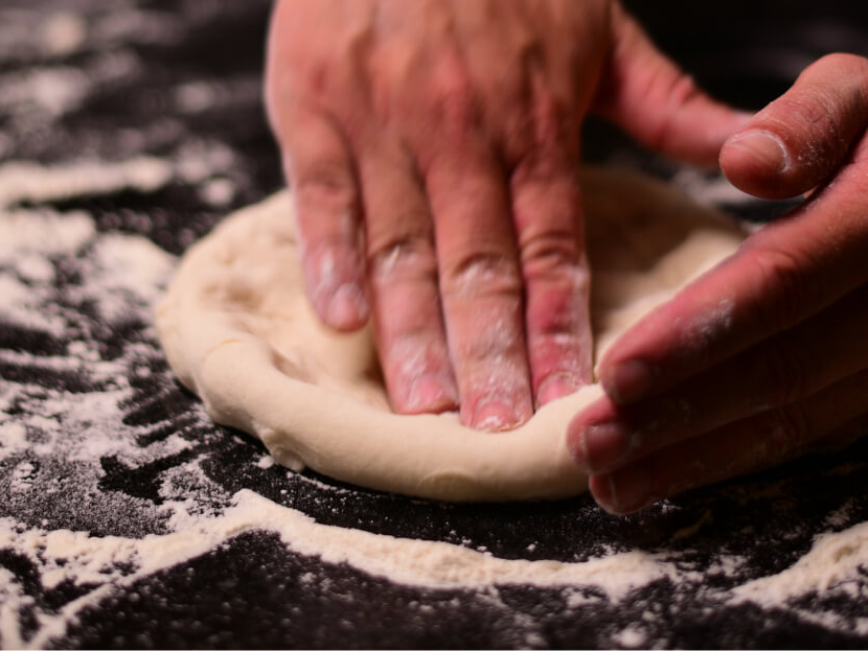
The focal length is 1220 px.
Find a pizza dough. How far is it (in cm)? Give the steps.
Location: (341, 375)
Edges: (182, 379), (738, 241)
Size in the image = √((738 − 182)² + (379 − 241)²) = 573 px
Physical size ≈ 19.5 cm
Depth = focal length × physical size ÷ size in the image = 1220 × 19.5 ÷ 573 = 41.5 cm
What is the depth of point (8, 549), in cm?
36.4
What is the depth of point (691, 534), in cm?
36.2
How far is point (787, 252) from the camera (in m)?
0.331
